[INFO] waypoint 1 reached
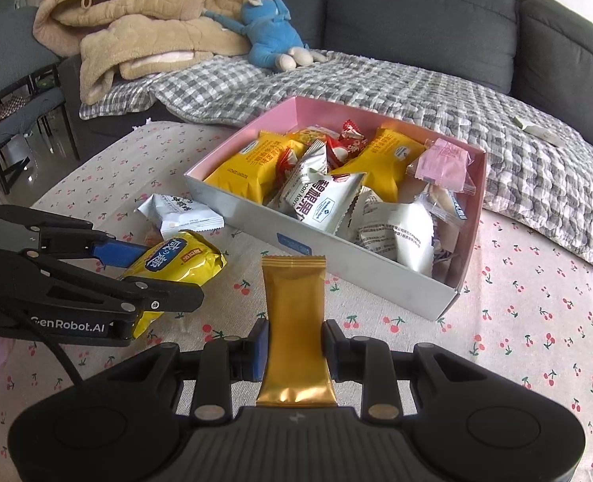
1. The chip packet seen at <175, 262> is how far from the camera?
17.9 cm
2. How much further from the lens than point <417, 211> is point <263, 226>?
4.3 cm
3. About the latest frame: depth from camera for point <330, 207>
23.3 cm
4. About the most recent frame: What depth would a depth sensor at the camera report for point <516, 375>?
16.1 cm
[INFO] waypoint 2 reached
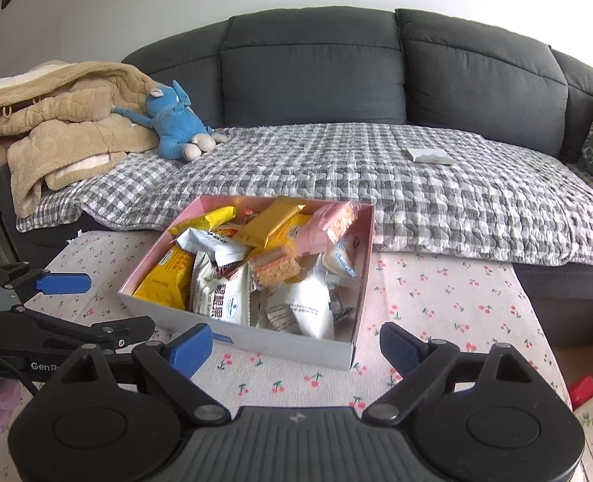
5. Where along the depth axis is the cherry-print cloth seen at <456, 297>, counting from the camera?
30.2 cm
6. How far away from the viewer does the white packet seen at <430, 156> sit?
42.9 cm
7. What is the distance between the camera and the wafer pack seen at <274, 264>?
26.7 cm
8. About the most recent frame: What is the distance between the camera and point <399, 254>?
37.6 cm
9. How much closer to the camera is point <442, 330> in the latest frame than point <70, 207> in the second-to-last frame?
5.7 cm
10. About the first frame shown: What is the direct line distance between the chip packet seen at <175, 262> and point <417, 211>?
17.0 cm
